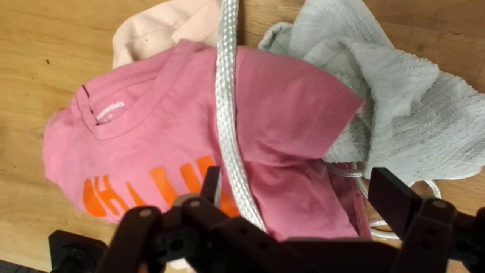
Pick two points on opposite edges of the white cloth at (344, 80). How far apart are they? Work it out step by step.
Real size ≈ 18.3 cm
Edge pixels: (272, 26), (470, 176)
Size in pixels = √((470 - 272)² + (176 - 26)²) = 248 px
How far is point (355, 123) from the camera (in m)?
0.179
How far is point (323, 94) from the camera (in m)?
0.168
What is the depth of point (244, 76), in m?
0.193
